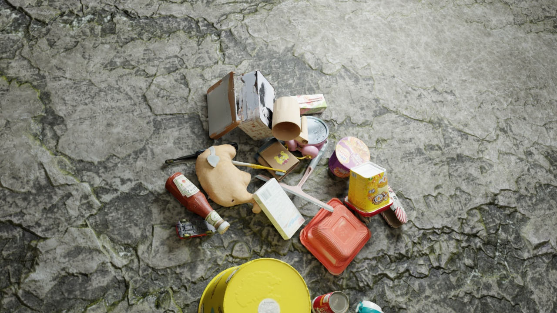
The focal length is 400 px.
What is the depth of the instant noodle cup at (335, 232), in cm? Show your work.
Edge pixels: (314, 216), (355, 256)
True size ≈ 16.3 cm
Size in pixels = sqrt((355 - 314)^2 + (256 - 216)^2) = 57 px
Distance = focal length * true size / size in pixels = 400 * 16.3 / 57 = 114.4 cm
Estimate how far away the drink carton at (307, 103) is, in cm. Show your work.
Edge pixels: (291, 96), (326, 106)
True size ≈ 11.9 cm
Size in pixels = sqrt((326 - 291)^2 + (106 - 96)^2) = 36 px
Distance = focal length * true size / size in pixels = 400 * 11.9 / 36 = 132.2 cm
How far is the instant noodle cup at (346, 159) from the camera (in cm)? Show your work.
Edge pixels: (329, 169), (364, 143)
True size ≈ 13.6 cm
Size in pixels = sqrt((364 - 329)^2 + (169 - 143)^2) = 44 px
Distance = focal length * true size / size in pixels = 400 * 13.6 / 44 = 123.6 cm
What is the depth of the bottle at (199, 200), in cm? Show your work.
Edge pixels: (170, 176), (225, 231)
True size ≈ 20.7 cm
Size in pixels = sqrt((225 - 170)^2 + (231 - 176)^2) = 78 px
Distance = focal length * true size / size in pixels = 400 * 20.7 / 78 = 106.2 cm
